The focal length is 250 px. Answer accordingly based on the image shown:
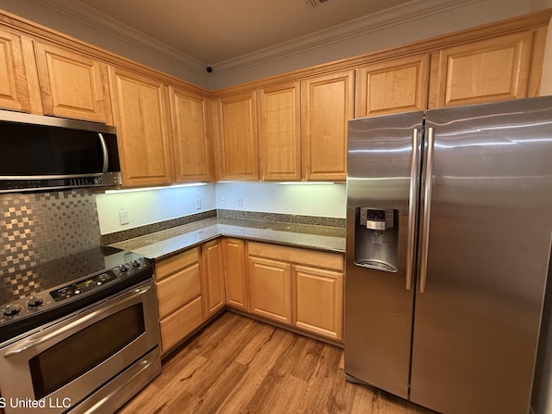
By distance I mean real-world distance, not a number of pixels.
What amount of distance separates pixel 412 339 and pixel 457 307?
13.4 inches

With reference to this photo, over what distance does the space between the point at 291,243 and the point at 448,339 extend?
115 centimetres

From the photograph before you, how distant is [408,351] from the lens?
60.3 inches

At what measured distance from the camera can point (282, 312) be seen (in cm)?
225

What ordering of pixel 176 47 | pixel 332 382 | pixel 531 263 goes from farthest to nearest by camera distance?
pixel 176 47, pixel 332 382, pixel 531 263

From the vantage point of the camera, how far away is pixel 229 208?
122 inches

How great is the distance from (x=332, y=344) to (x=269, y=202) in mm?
1499

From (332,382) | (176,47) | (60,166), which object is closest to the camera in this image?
(60,166)

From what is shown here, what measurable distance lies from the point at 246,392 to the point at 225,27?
9.43 feet

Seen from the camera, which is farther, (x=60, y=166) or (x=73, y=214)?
(x=73, y=214)

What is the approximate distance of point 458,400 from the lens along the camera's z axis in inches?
56.5

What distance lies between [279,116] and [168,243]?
4.88 ft

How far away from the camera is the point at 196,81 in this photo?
2787 millimetres

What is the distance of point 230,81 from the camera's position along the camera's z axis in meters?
2.83

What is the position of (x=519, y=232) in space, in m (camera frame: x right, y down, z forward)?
(1.18, 0.12, 1.19)

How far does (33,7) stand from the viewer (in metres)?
1.61

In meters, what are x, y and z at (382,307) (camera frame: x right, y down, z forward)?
(0.67, 0.64, 1.57)

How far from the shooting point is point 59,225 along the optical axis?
1.74 meters

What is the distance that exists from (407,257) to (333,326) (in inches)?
37.4

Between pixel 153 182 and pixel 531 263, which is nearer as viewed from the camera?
pixel 531 263

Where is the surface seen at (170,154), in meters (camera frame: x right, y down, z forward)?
(-0.92, -0.47, 2.14)

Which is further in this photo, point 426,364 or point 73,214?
point 73,214

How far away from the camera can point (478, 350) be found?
4.42 feet
